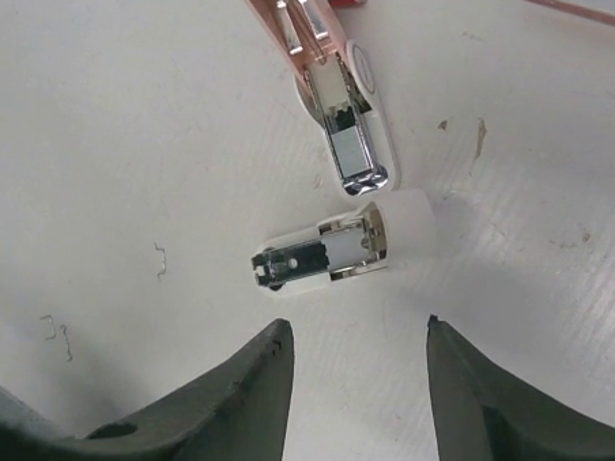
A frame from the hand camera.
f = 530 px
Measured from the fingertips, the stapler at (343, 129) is 9.8 cm away.
